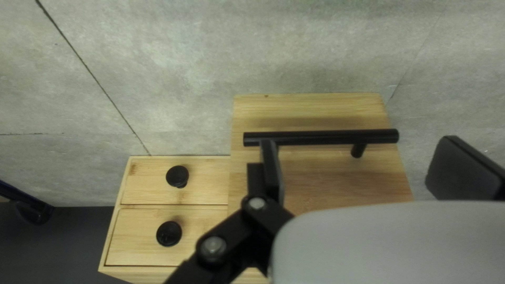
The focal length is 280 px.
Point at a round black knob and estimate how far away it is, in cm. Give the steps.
Location: (177, 173)
Opposite edges: (166, 172), (188, 179)
Apparent size = sqrt((188 - 166)**2 + (179 - 172)**2) = 23 px
Actual size ~ 3.1 cm
Depth = focal length * actual size / apparent size = 280 * 3.1 / 23 = 37.7 cm
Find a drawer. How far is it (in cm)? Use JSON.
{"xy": [148, 189], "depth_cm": 40.0}
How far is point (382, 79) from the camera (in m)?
0.285
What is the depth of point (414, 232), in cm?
7.4
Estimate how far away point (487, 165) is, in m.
0.117
